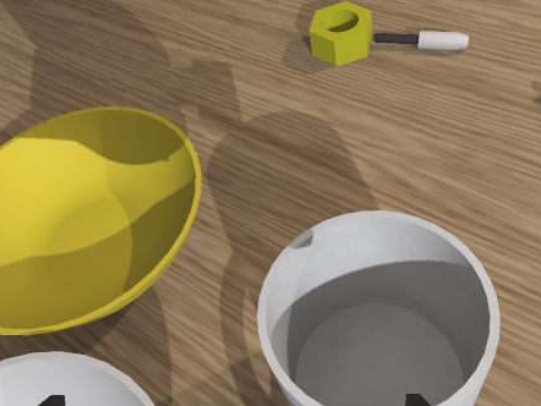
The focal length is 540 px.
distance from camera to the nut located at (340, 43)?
About 355 millimetres
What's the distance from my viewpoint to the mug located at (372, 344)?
About 244 millimetres
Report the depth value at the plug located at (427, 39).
About 355 millimetres
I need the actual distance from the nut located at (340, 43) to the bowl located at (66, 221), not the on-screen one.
About 206 millimetres
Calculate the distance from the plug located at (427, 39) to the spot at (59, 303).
About 277 millimetres
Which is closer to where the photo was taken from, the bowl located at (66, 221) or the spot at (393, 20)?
The bowl located at (66, 221)
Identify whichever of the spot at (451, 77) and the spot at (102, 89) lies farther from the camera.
The spot at (102, 89)
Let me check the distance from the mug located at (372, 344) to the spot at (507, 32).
About 240 millimetres
